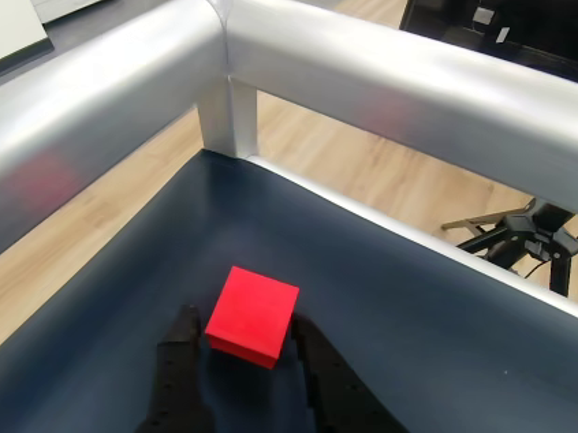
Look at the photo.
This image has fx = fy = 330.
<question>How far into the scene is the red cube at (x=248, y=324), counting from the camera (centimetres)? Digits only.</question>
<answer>14.7</answer>
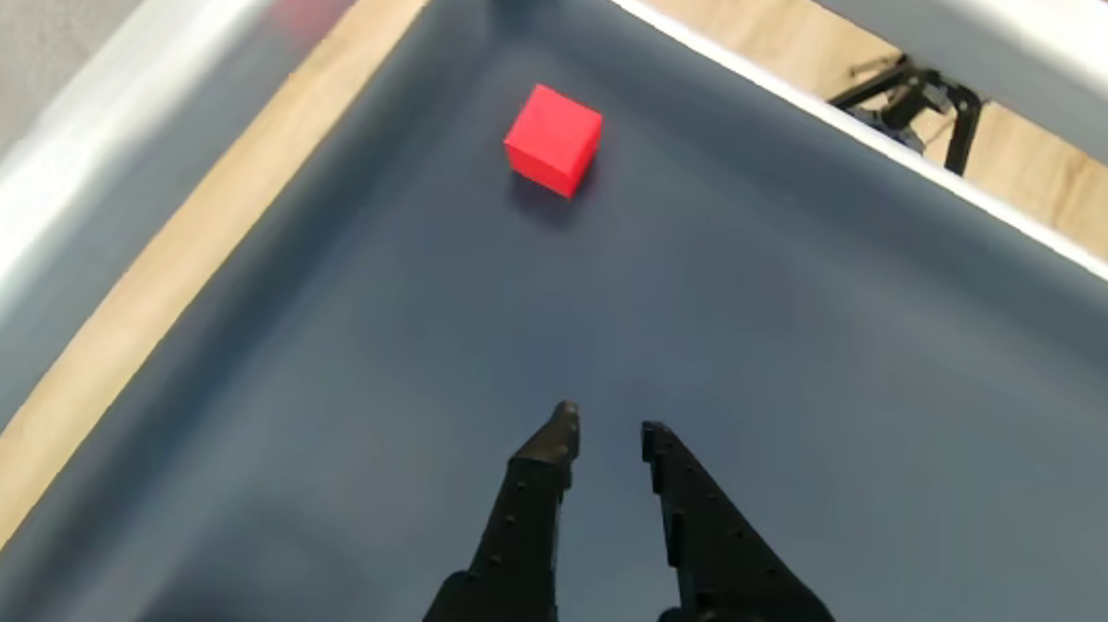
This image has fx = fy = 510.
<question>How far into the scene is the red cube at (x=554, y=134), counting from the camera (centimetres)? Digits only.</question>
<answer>22.3</answer>
